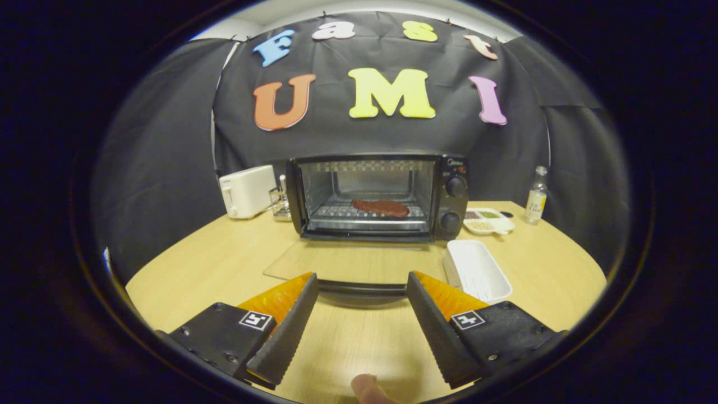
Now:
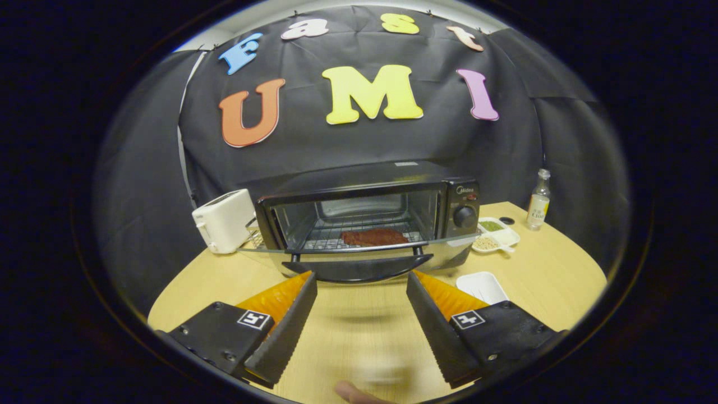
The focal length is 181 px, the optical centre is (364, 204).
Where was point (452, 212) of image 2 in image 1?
[445, 181]
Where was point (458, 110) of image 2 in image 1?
[468, 113]
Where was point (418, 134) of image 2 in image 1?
[429, 132]
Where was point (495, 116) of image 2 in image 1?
[503, 121]
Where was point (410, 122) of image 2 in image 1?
[423, 120]
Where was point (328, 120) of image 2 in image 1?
[351, 113]
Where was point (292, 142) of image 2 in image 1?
[317, 130]
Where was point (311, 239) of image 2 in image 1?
[325, 206]
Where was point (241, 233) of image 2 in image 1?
[262, 201]
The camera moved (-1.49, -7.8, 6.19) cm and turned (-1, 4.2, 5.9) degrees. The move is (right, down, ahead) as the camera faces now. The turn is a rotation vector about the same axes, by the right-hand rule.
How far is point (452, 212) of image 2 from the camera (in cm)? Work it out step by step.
Same point in image 1: (445, 181)
Lens distortion: too large to triangulate
Estimated depth ≈ 23.5 cm
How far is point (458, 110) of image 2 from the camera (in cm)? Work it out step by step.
Same point in image 1: (468, 113)
Lens distortion: too large to triangulate
Estimated depth ≈ 53.7 cm
